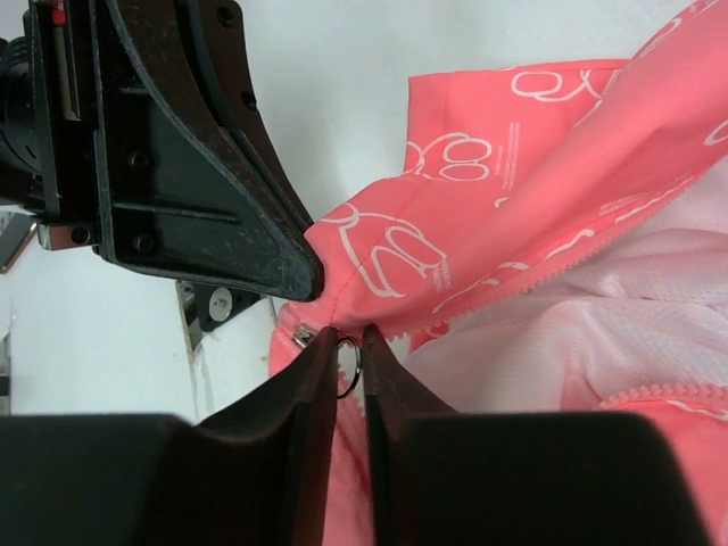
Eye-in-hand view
Query: closest to cam between point x=404, y=266 and point x=312, y=406?
(1) point x=404, y=266
(2) point x=312, y=406
Result: 2
Query: How far from point x=404, y=266 is point x=265, y=410?
(1) 12.2 centimetres
(2) 7.5 centimetres
Result: 2
Query: Okay, point x=265, y=410 versus point x=23, y=236: which one's closer to the camera?
(1) point x=23, y=236
(2) point x=265, y=410
Result: 2
Query: What's the z-distance of point x=18, y=81 from the camera?
(1) 28.0 centimetres
(2) 81.2 centimetres
(3) 16.4 centimetres
(4) 47.7 centimetres
Result: 3
Query: Estimate how far from the lens point x=571, y=114 is.
(1) 19.3 centimetres
(2) 9.4 centimetres
(3) 6.6 centimetres
(4) 13.5 centimetres
Result: 1
Query: Give me the depth of point x=637, y=295.
(1) 8.5 centimetres
(2) 15.9 centimetres
(3) 29.7 centimetres
(4) 55.5 centimetres
Result: 2
